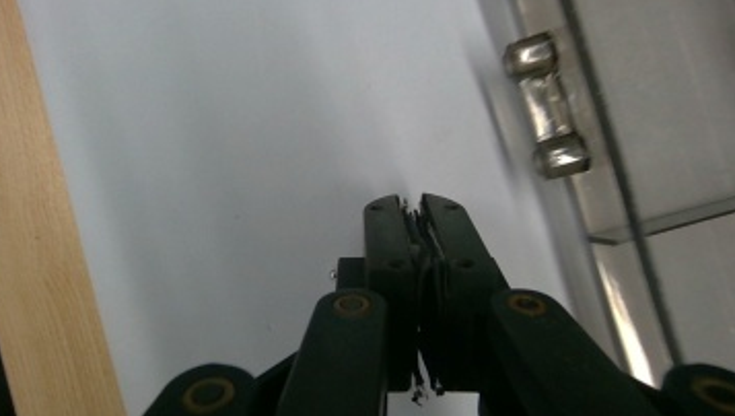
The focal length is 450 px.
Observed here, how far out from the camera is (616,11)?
12.2cm

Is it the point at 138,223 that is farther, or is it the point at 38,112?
the point at 38,112

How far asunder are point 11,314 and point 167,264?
0.231 ft

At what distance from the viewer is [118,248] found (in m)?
0.133

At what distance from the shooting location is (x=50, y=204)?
154 mm

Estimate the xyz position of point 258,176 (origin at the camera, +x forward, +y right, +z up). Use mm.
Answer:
(130, -31, 9)

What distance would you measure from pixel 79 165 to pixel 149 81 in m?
0.033

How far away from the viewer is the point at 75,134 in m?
0.134

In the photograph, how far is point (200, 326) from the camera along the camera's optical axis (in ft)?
0.429

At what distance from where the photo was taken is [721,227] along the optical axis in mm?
119

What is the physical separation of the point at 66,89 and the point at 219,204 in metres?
0.059

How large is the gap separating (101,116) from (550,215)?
0.134m

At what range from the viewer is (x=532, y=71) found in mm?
106

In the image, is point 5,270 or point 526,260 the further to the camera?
point 5,270

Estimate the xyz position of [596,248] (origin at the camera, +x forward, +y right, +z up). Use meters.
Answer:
(0.121, 0.062, -0.011)

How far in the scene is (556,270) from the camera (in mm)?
123

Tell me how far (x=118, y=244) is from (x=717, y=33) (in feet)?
0.589

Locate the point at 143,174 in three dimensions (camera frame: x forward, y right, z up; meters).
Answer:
(0.133, -0.066, 0.010)

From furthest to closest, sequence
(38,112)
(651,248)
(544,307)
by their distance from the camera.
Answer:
(38,112)
(651,248)
(544,307)

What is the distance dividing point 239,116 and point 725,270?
14.1 cm

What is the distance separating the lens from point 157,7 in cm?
13.3

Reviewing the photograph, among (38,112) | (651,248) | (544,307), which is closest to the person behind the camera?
(544,307)
